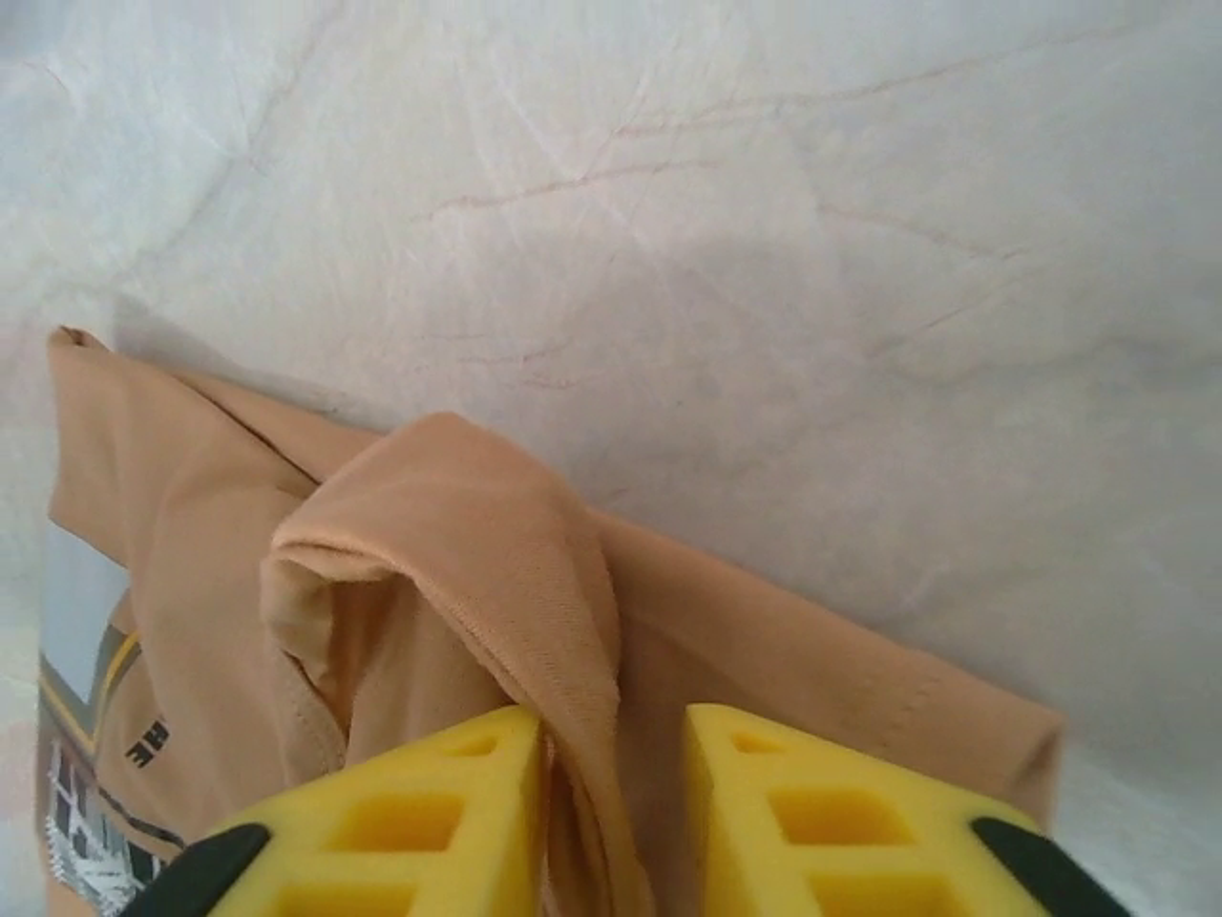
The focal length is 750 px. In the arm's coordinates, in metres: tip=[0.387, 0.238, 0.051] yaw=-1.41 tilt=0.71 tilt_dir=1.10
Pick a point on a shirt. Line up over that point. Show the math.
Shirt: at (478, 554)
Spot straight below the gripper: (614, 744)
Gap right in the picture ~ -0.017 m
Gap up in the picture ~ 0.023 m
Picture right, in the arm's axes = (cos(yaw), sin(yaw)) = (cos(-1.41), sin(-1.41)) = (0.160, -0.987)
Picture up, in the arm's axes = (-sin(yaw), cos(yaw)) = (0.987, 0.160)
Move = gap right * picture right + gap up * picture up = -0.017 * (0.160, -0.987) + 0.023 * (0.987, 0.160) = (0.020, 0.020) m
Target = tip + move = (0.387, 0.238) + (0.020, 0.020) = (0.407, 0.258) m
Distance to move = sqrt(0.020**2 + 0.020**2) = 0.028 m
Lined up already (within 0.02 m)? 0.028 >= 0.02, so no
